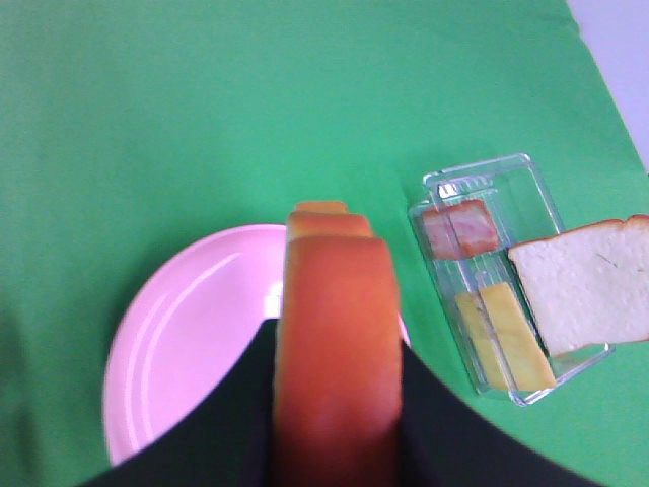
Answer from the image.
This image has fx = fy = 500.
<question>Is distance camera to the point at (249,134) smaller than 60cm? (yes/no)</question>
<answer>Yes.</answer>
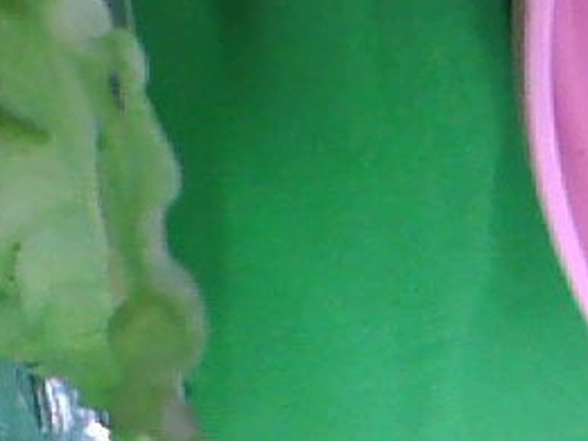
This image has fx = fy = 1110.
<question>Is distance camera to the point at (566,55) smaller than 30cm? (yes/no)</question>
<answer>Yes.</answer>
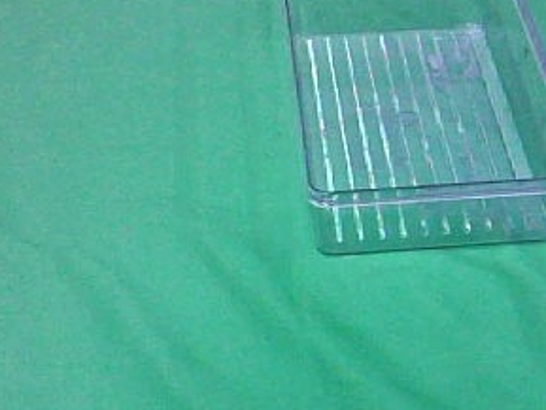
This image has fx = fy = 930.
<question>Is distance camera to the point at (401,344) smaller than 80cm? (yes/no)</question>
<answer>Yes.</answer>
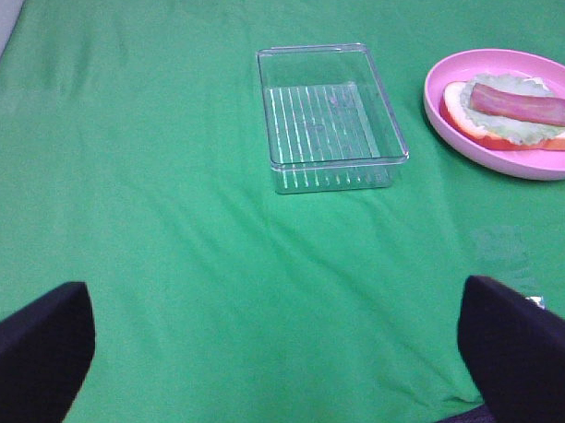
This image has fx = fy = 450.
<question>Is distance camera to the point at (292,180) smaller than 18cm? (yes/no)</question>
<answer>No.</answer>
